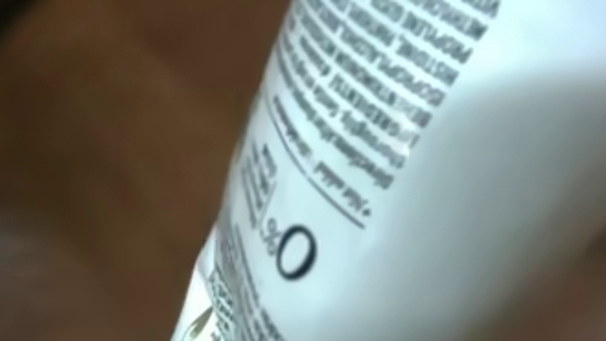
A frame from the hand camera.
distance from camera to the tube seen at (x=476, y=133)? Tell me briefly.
Looks like 57mm.

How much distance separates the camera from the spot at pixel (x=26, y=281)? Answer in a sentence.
Its depth is about 426mm.

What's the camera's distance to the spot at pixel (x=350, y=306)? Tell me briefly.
Estimated at 64mm.

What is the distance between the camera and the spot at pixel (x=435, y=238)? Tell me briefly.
Somewhere near 61mm.

